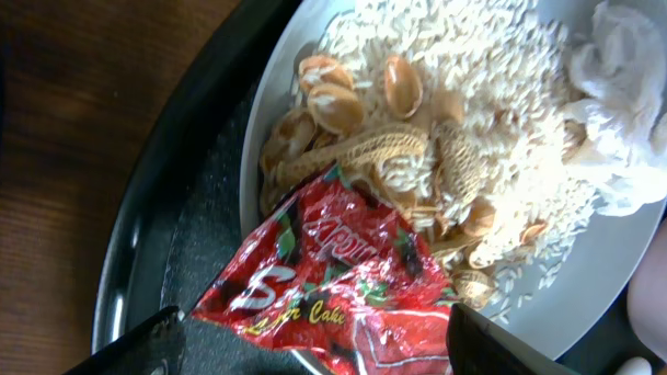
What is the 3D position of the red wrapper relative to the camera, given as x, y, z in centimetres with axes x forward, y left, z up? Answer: (10.2, -0.4, -2.6)
